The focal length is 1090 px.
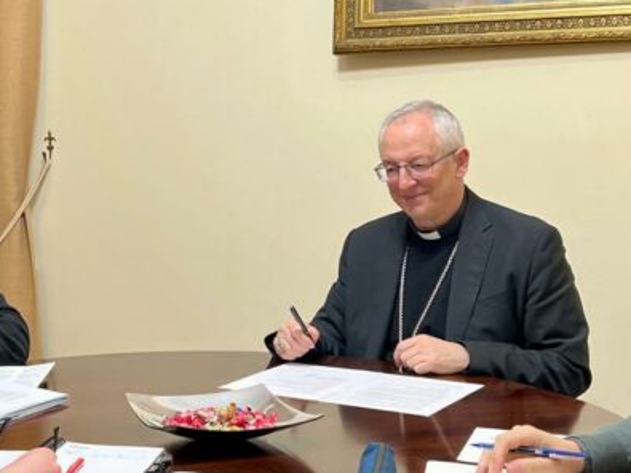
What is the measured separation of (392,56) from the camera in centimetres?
327

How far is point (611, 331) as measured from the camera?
10.1 ft

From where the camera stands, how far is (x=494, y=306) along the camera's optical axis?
2.61 m

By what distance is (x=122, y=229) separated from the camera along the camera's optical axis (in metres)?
3.70

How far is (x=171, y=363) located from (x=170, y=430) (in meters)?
0.83

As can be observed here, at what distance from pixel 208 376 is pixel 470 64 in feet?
4.36

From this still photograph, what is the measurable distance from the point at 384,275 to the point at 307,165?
717 mm

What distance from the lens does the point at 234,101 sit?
11.5 ft

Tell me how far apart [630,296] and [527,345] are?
0.61 m

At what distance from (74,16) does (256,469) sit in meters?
2.49

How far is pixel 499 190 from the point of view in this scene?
3.17 m

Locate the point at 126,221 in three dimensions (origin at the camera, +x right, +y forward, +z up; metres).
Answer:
(-0.64, 3.69, 0.05)

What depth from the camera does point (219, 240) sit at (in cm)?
355

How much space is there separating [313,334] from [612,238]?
998 millimetres

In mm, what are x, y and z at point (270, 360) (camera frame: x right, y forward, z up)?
(-106, 2543, -288)

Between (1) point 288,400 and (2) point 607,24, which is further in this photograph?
(2) point 607,24

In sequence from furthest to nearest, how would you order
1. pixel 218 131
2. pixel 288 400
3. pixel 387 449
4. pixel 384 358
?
pixel 218 131
pixel 384 358
pixel 288 400
pixel 387 449

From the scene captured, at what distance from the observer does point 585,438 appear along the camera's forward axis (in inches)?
62.9

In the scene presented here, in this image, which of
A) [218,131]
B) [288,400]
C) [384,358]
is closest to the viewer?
[288,400]

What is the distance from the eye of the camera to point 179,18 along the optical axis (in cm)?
356

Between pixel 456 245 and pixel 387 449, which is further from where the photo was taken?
pixel 456 245

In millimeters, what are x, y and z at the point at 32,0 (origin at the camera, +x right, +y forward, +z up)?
(-949, 3602, 792)

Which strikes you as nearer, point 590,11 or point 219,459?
point 219,459
